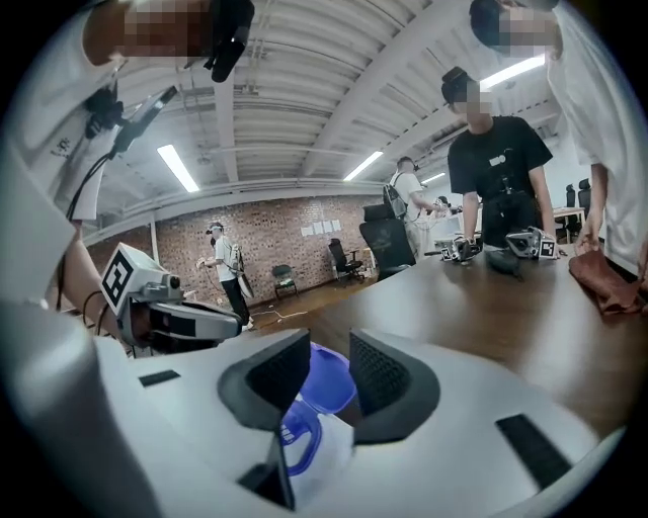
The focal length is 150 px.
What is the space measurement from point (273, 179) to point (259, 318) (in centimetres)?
279.0

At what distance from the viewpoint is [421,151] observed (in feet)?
10.450

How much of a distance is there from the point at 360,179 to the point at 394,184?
3079 mm

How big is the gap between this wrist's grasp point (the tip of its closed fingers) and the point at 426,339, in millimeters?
232

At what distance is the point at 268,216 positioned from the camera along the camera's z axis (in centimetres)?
345.8

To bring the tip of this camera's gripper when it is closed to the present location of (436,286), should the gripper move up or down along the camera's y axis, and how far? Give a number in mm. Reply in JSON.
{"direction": "down", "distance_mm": 49}

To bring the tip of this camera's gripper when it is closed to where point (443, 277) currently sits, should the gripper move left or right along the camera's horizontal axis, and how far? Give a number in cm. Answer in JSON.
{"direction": "right", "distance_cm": 41.7}

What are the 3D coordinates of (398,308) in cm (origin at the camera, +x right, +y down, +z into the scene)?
(18.7, 13.9, 35.4)

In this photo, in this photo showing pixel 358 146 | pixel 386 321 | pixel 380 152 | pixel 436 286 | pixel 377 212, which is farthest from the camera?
pixel 358 146

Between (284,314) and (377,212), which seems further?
(284,314)

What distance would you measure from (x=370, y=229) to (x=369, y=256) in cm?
346.4

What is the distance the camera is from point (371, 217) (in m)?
1.368

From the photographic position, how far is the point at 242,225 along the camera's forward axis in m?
3.177

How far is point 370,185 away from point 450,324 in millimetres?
5081

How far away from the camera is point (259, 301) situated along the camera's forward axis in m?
3.225

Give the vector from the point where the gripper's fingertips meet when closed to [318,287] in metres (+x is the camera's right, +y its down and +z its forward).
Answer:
(-0.167, 0.831, 3.756)

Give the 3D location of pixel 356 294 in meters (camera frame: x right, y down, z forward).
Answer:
(0.114, 0.149, 0.531)

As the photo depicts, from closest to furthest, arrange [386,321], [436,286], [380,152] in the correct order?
[386,321] → [436,286] → [380,152]

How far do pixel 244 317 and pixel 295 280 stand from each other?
1687 millimetres

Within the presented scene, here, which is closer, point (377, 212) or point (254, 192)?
point (377, 212)

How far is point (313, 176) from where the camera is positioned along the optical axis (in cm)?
384.3

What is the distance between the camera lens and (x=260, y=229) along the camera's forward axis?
11.018 feet

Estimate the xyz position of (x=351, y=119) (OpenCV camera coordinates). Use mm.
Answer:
(386, -1941, 1772)

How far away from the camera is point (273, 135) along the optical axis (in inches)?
84.76

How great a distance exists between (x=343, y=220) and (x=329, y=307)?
13.516 ft

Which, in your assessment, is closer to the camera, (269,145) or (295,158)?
(269,145)

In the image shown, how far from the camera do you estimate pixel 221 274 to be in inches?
73.84
